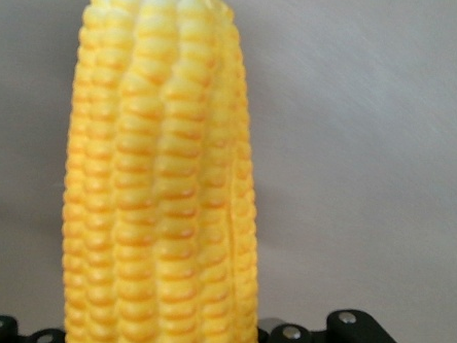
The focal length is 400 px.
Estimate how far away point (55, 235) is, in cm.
22.3
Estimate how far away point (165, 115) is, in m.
0.086
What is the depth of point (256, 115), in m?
0.200
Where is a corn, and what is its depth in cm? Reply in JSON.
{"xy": [160, 261], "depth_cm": 8.7}
